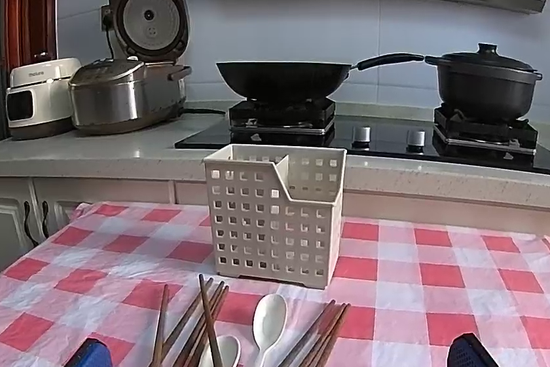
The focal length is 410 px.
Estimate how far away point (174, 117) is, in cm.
109.8
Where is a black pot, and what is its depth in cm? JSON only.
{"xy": [491, 87], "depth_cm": 69.5}
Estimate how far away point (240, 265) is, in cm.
48.0
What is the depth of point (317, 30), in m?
1.07
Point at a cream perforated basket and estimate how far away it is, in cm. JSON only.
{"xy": [276, 200], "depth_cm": 43.1}
